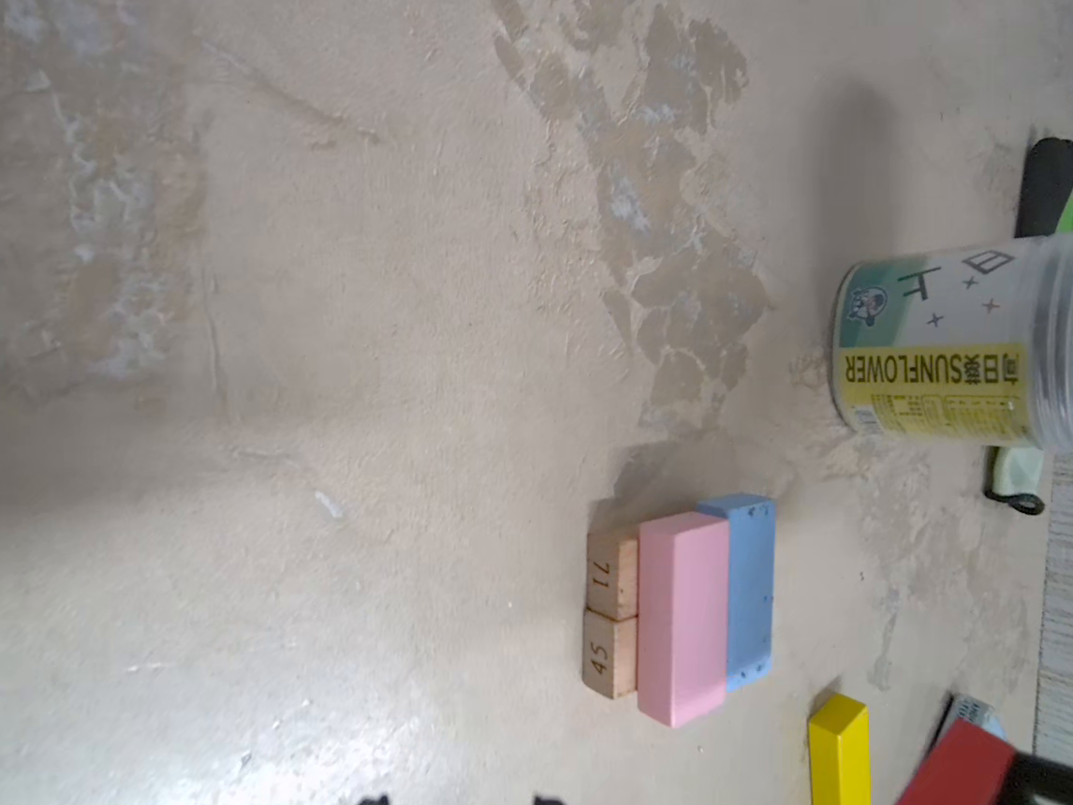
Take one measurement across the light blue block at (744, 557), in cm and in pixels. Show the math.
Real size ≈ 6.5 cm
Opposite edges: (734, 494), (765, 674)
Size in the image = sqrt((765 - 734)^2 + (674 - 494)^2) = 183 px
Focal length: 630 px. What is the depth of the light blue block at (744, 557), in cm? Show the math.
Distance from the camera = focal length * real size / size in the image = 630 * 6.5 / 183 = 22.4 cm
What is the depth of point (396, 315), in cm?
17.0
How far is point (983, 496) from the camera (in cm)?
43.8
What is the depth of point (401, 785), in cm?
17.9
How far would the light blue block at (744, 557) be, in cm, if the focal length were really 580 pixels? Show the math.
Distance from the camera = focal length * real size / size in the image = 580 * 6.5 / 183 = 20.6 cm
